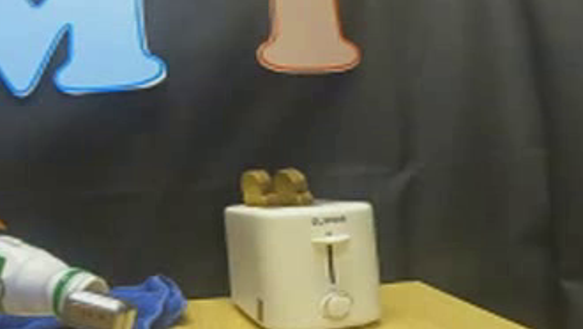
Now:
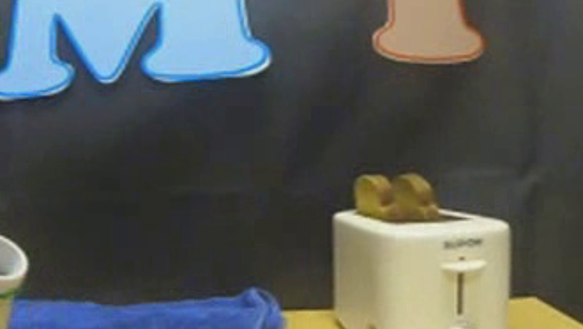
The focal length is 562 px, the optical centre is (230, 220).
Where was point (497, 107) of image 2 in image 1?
[373, 110]
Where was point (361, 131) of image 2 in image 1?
[249, 136]
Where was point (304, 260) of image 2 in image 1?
[204, 254]
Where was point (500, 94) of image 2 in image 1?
[376, 99]
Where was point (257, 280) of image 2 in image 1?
[158, 268]
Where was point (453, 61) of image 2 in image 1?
[331, 70]
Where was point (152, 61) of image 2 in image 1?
[62, 76]
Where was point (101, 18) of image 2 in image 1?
[17, 38]
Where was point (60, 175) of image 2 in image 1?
out of view
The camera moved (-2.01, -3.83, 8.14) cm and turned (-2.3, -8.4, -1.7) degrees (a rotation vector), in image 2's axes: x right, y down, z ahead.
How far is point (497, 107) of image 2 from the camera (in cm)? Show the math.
Match in image 1: (373, 110)
Lens distortion: too large to triangulate
Depth ≈ 67.5 cm
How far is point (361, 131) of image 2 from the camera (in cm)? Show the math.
Match in image 1: (249, 136)
Lens distortion: too large to triangulate
Depth ≈ 69.0 cm
